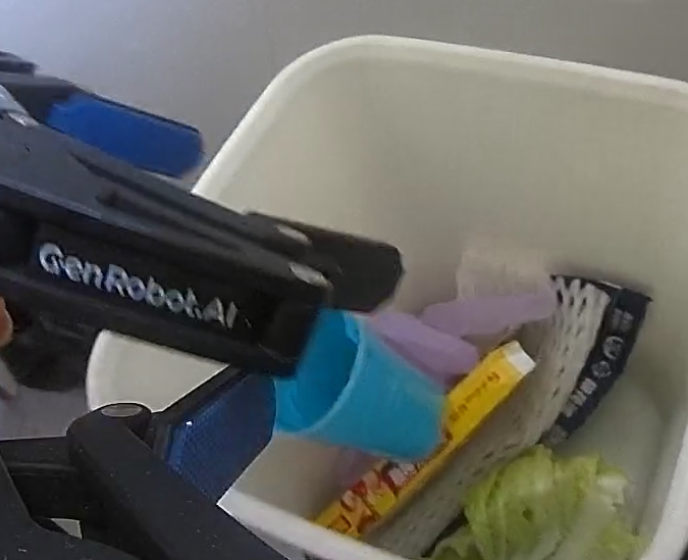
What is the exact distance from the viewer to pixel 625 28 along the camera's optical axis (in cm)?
44.0

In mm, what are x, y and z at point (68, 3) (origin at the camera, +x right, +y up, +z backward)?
(-207, 191, -508)

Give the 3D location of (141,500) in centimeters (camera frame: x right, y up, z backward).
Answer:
(-2.2, -2.3, -7.7)

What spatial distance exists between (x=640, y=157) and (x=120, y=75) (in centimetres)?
39.4

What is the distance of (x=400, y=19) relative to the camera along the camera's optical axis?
1.543 feet

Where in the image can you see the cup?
[370, 399]

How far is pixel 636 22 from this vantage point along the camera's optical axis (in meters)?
0.43

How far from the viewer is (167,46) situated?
523 mm

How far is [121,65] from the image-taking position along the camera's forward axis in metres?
0.55

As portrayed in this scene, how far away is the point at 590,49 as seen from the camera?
45.8 cm

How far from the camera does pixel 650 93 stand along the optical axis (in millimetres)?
306

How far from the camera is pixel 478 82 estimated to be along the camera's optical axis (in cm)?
34.2
